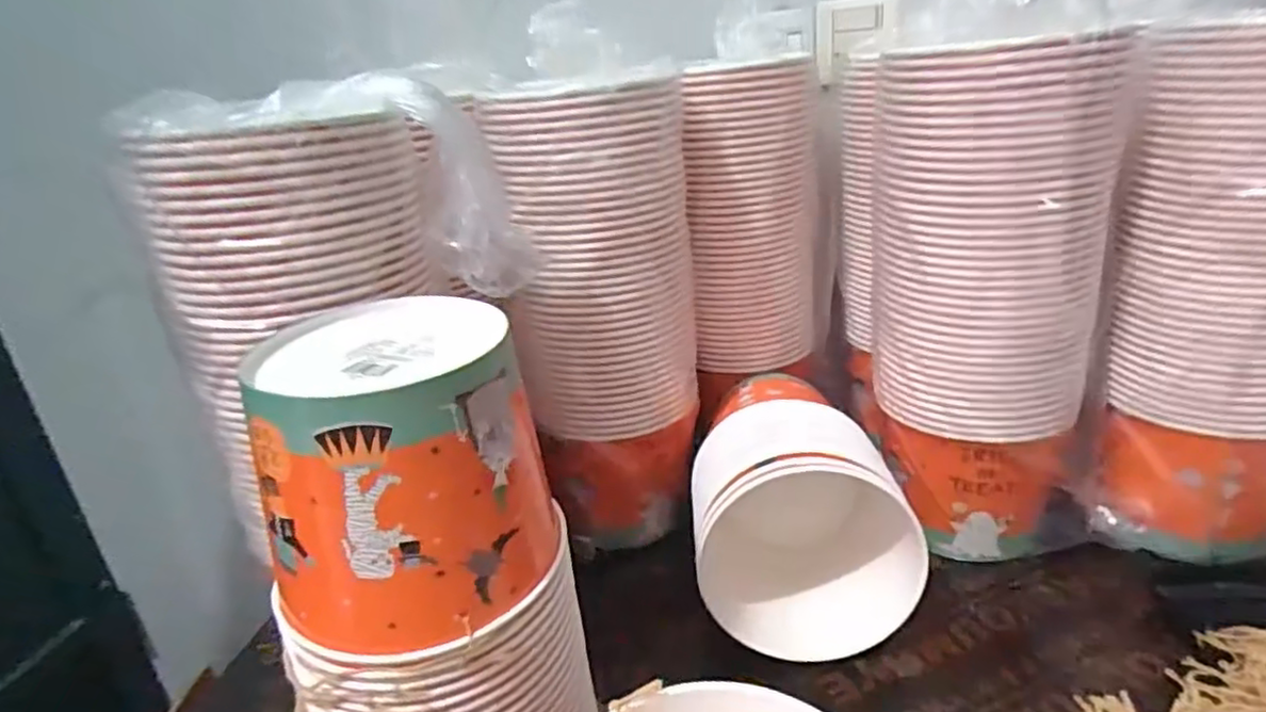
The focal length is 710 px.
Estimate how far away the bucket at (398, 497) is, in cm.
38.7
